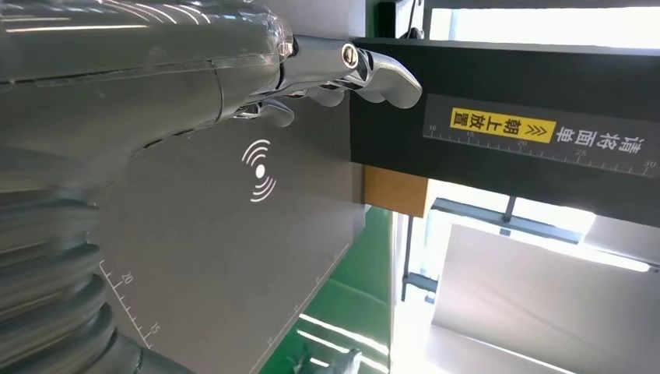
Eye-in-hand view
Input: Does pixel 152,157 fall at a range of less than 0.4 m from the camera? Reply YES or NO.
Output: YES
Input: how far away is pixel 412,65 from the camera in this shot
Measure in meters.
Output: 0.335 m
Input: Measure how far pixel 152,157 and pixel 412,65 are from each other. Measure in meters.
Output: 0.257 m
